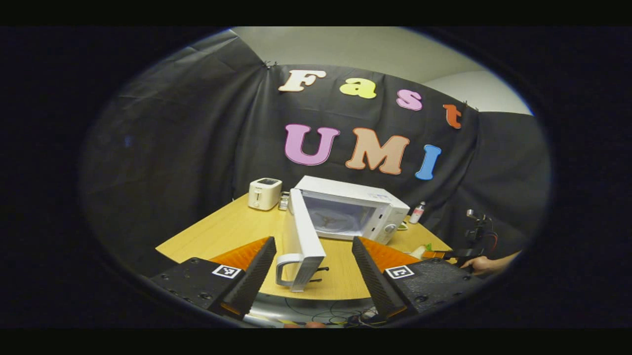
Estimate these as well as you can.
Let me know the depth of the toaster @ [264, 193].
71.9 cm
Depth reading at the spot at [219, 207]?
85.4 cm
Could you estimate how much farther the spot at [277, 155] is from the camera than the spot at [210, 104]?
30.5 cm
Distance of the spot at [292, 71] relative to the toaster @ [264, 193]?
83.2 cm
What's the distance from my viewpoint to the spot at [292, 71]?
72.5 cm
In terms of distance from the camera, does the spot at [268, 218] exceed the spot at [378, 179]?
no
Report the depth value at the spot at [427, 88].
67.5 cm
